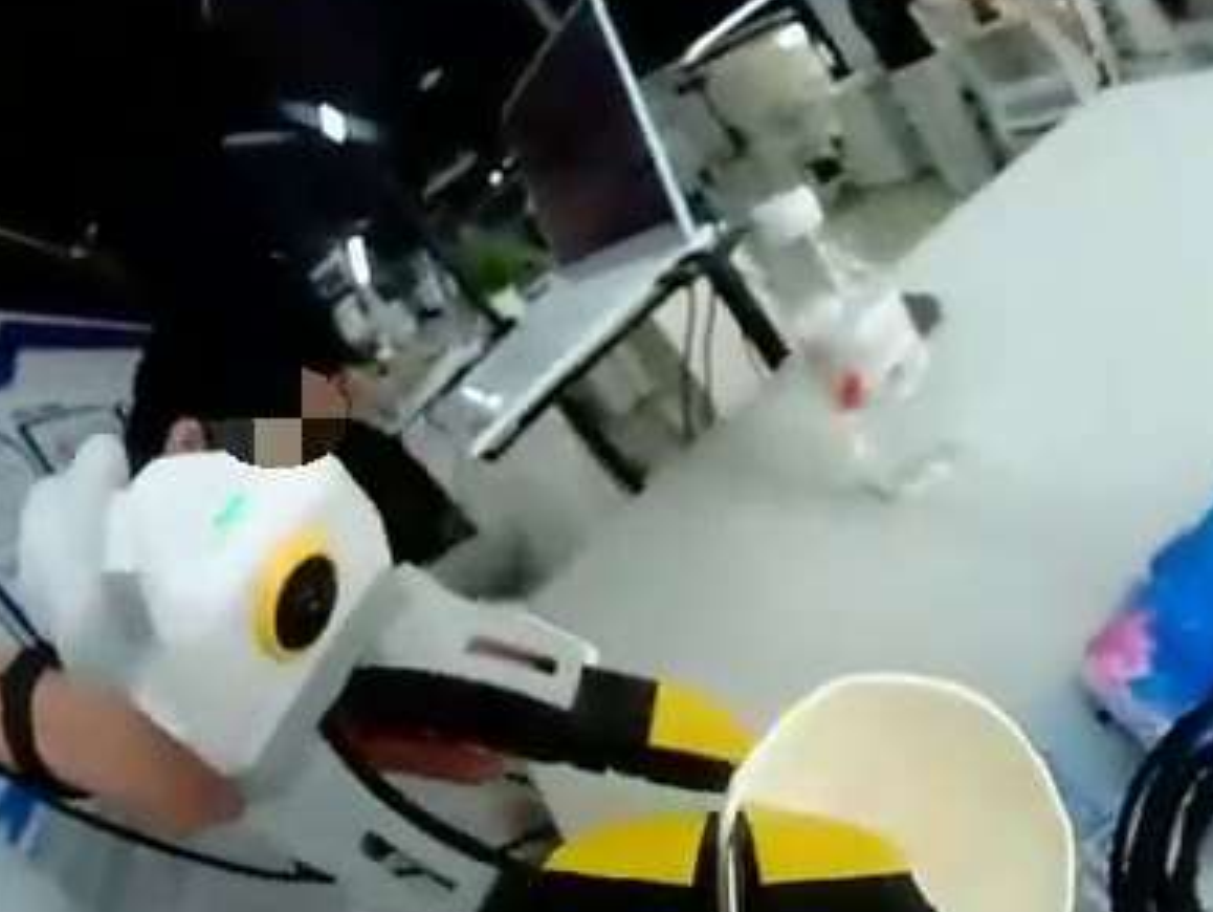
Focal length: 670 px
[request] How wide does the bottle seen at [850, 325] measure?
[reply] About 0.062 meters
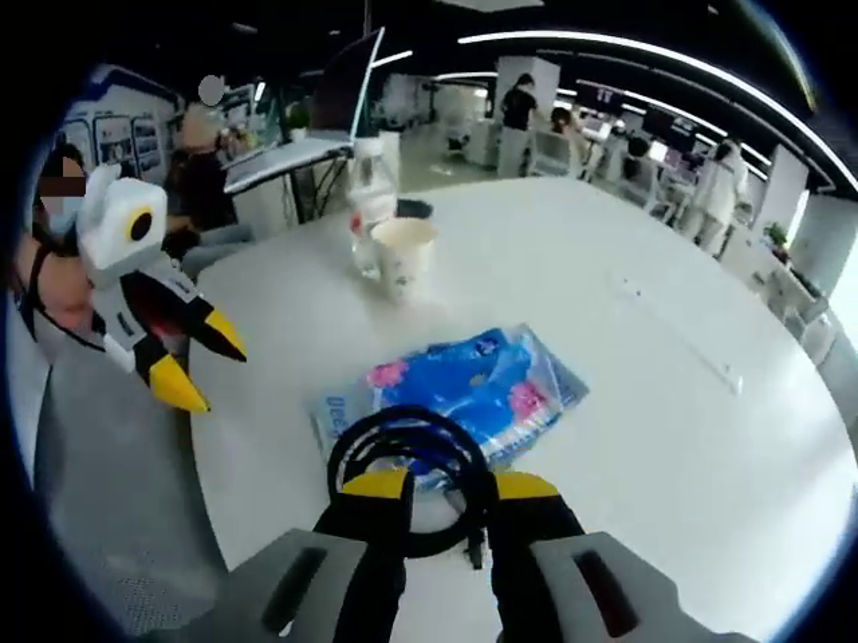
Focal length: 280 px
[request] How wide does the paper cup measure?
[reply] About 0.057 meters
